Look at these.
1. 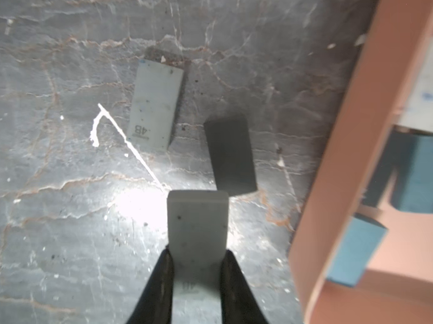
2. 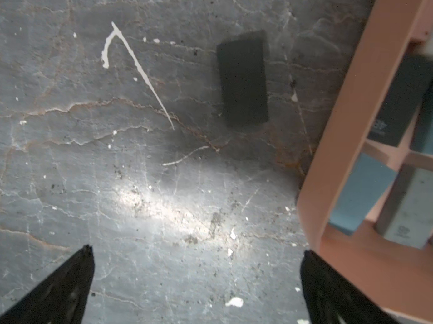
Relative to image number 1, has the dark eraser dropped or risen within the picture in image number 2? risen
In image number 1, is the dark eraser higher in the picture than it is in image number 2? no
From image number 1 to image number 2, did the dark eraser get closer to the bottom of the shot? no
